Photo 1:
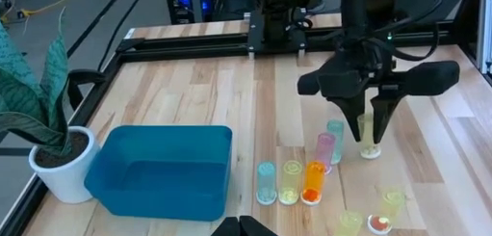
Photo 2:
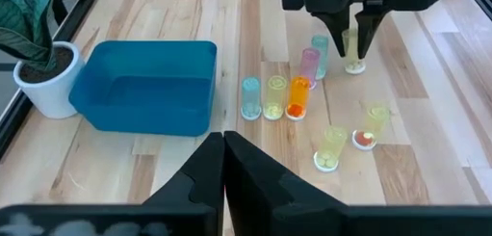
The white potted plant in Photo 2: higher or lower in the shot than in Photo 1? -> higher
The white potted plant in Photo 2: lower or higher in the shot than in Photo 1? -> higher
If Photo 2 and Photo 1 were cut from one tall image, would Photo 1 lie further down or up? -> up
